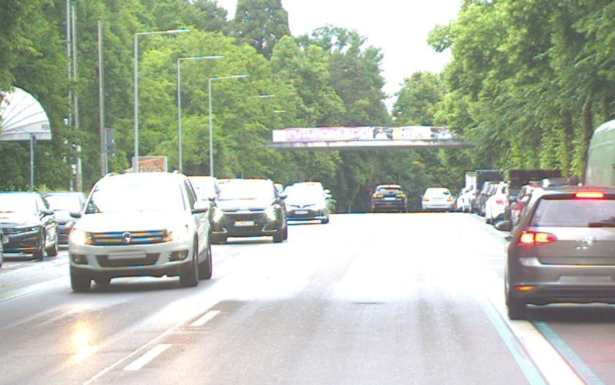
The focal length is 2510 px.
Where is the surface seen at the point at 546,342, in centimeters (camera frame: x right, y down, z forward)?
(223, 140, 2337)

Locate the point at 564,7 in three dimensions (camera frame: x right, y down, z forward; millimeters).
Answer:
(7136, -5084, 69534)

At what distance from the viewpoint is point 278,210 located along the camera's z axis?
64628 millimetres

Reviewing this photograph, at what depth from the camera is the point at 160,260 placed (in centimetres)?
3594

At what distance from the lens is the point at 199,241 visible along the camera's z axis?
35.9 m

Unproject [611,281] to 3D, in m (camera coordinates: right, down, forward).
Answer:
(3.20, 0.93, 26.34)

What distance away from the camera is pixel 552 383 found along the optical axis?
62.0 ft

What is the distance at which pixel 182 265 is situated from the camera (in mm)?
35819

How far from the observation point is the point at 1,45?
51.1 metres

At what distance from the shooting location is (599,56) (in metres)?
78.7

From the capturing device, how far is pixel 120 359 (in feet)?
68.7

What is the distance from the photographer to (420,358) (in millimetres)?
21103
